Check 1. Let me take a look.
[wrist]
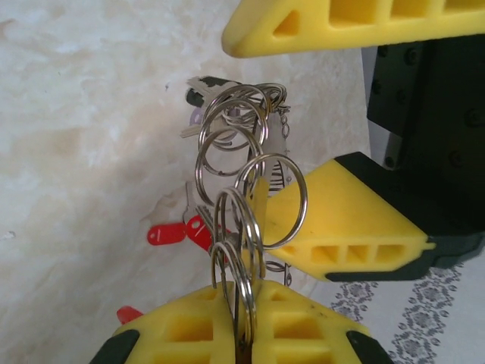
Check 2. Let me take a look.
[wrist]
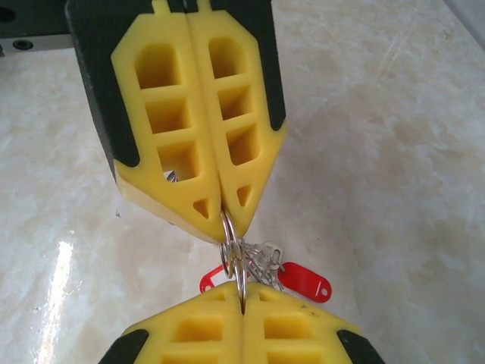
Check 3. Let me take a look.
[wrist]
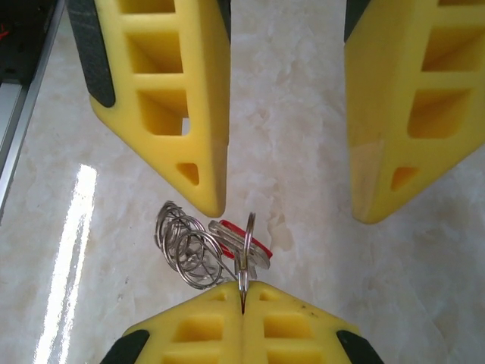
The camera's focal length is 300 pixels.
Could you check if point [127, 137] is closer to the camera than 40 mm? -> no
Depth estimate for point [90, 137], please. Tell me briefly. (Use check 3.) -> Point [90, 137] appears at a camera distance of 327 mm.
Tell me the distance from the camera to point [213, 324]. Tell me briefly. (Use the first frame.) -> In camera coordinates, point [213, 324] has a depth of 66 mm.
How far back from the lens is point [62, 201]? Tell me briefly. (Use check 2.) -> The camera's distance to point [62, 201] comes out to 275 mm.
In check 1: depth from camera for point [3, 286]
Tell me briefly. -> Point [3, 286] is at a depth of 219 mm.
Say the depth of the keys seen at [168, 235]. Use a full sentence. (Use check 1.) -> In camera coordinates, the keys seen at [168, 235] have a depth of 318 mm.
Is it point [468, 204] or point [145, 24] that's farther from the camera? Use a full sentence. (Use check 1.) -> Between point [468, 204] and point [145, 24], the one lying at greater depth is point [145, 24].
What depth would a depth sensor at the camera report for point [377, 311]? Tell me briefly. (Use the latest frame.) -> Point [377, 311] lies at roughly 304 mm from the camera.
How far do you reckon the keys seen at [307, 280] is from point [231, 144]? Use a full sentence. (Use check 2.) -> The vector from the keys seen at [307, 280] to point [231, 144] has a length of 198 mm.
